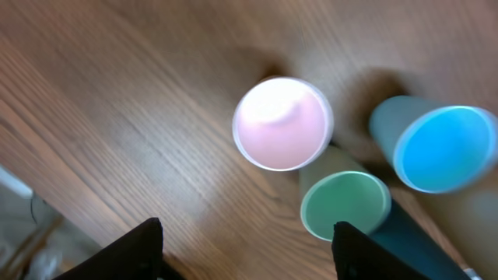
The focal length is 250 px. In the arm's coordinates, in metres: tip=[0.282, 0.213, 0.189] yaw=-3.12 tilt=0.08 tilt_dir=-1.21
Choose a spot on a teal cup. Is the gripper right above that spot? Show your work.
Teal cup: at (434, 137)
Going straight down, the gripper lands at: (254, 105)
Gap right in the image ≈ 0.166 m
Gap up in the image ≈ -0.013 m
Image right, in the arm's axes = (cos(yaw), sin(yaw)) = (cos(-3.12), sin(-3.12)) = (-1.000, -0.022)
Image up, in the arm's axes = (-sin(yaw), cos(yaw)) = (0.022, -1.000)
Move = gap right · image right + gap up · image up = 0.166 · (-1.000, -0.022) + (-0.013) · (0.022, -1.000) = (-0.166, 0.009) m
Target = tip + move = (0.282, 0.213) + (-0.166, 0.009) = (0.116, 0.222) m
Length of the move = √((-0.166)² + 0.009²) = 0.166 m
Lined up (within 0.02 m)? 0.166 ≥ 0.02, so no
